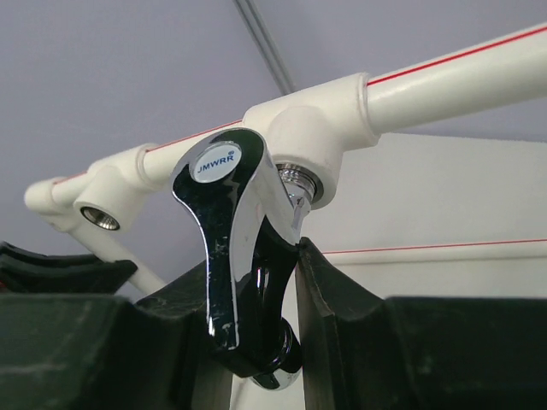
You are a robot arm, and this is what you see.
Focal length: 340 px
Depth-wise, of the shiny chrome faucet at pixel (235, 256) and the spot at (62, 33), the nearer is the shiny chrome faucet at pixel (235, 256).
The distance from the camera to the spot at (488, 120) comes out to 59.2 centimetres.
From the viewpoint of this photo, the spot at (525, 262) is 43.3 centimetres away.
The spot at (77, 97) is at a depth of 59.6 centimetres.
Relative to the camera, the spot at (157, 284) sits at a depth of 38.8 centimetres.
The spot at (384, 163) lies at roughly 69.7 centimetres from the camera.
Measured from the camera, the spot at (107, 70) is 61.6 centimetres away.
